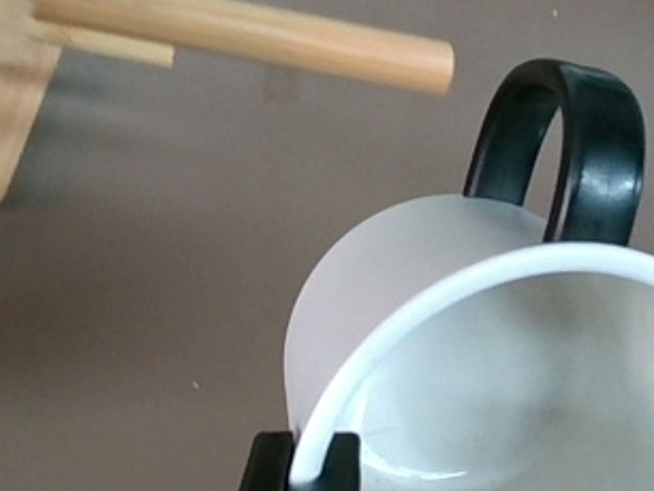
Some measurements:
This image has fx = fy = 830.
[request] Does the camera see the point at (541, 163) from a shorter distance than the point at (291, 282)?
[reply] yes
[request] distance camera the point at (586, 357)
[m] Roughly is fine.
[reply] 0.24 meters
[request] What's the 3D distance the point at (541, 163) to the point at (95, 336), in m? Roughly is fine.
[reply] 0.27 meters
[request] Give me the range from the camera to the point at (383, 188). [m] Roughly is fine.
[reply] 0.54 meters
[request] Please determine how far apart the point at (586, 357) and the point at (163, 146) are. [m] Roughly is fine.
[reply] 0.30 meters
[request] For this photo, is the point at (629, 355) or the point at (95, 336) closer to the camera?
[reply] the point at (629, 355)
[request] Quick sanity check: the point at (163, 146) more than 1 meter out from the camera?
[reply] no
